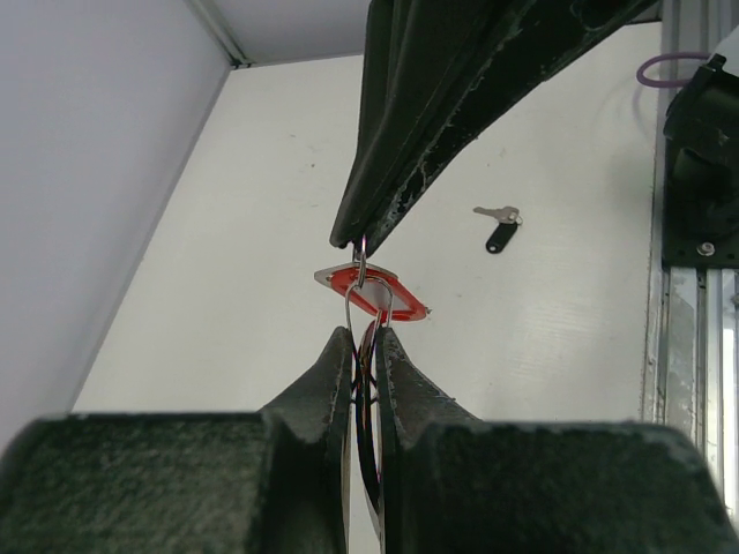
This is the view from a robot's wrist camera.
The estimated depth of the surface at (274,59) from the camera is 0.882 metres.
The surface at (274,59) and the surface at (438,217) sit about 0.550 metres from each other.
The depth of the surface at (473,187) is 0.562 metres.
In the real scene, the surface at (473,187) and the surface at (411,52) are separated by 0.489 metres, point to point.
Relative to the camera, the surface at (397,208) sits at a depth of 0.116 metres.
